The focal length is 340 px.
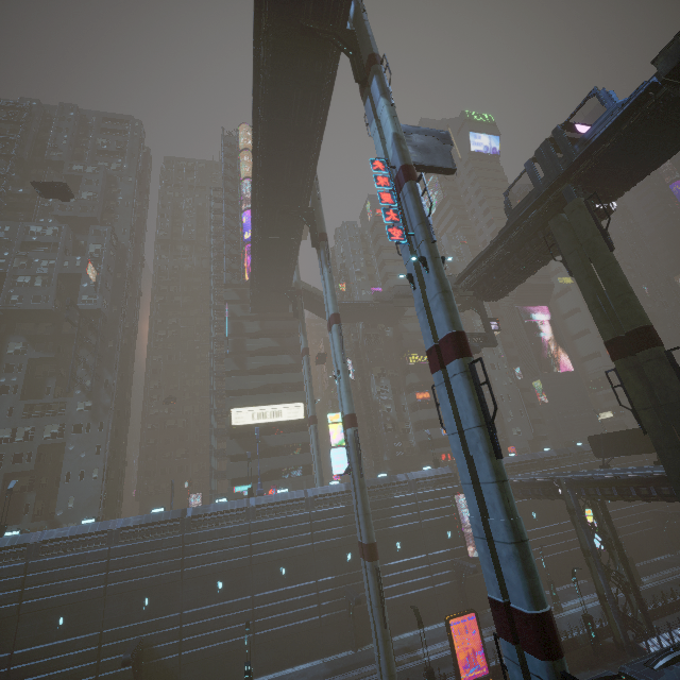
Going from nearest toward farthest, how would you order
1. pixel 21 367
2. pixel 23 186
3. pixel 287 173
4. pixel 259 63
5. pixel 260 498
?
1. pixel 259 63
2. pixel 287 173
3. pixel 260 498
4. pixel 21 367
5. pixel 23 186

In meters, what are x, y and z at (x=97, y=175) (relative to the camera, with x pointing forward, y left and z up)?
(59.59, 42.55, 28.77)

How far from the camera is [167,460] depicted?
2670 inches

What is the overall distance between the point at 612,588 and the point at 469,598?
49.9 feet

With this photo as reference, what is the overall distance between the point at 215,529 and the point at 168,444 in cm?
4482

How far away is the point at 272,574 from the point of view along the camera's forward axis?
1272 inches

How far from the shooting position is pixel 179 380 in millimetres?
74062

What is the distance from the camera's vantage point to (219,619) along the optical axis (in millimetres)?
29891

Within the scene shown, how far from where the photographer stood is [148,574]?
2995 cm

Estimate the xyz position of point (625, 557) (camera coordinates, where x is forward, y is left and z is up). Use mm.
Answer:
(26969, -22628, -17235)

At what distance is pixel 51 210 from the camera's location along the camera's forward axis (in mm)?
56531

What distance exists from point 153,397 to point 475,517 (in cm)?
7458

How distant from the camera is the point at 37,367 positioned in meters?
48.3

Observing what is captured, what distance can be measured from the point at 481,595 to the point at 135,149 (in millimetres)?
89155

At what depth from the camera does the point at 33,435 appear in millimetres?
43844

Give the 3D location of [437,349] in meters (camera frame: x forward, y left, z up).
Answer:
(14.22, -4.07, -0.38)

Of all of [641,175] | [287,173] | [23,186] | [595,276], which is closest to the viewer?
[595,276]

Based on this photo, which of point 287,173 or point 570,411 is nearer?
point 287,173

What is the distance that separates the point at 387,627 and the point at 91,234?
63.2 metres

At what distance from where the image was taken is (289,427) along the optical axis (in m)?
50.5

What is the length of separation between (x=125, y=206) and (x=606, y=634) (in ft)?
271

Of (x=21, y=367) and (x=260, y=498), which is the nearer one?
(x=260, y=498)

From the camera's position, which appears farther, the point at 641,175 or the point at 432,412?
the point at 432,412
